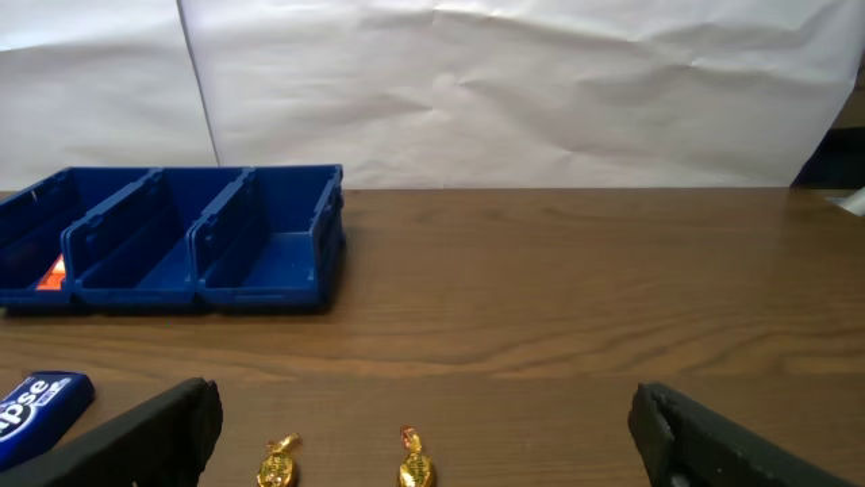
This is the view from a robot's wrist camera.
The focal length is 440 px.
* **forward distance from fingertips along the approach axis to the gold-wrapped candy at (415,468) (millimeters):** 85
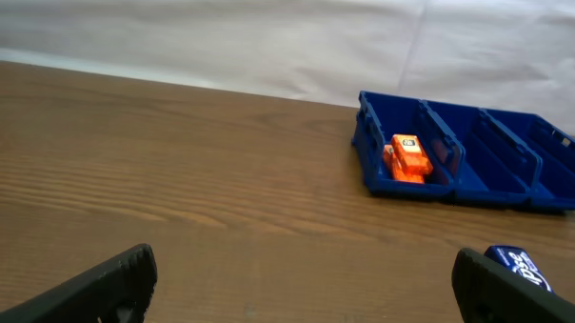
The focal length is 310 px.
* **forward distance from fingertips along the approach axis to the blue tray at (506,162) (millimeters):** 308
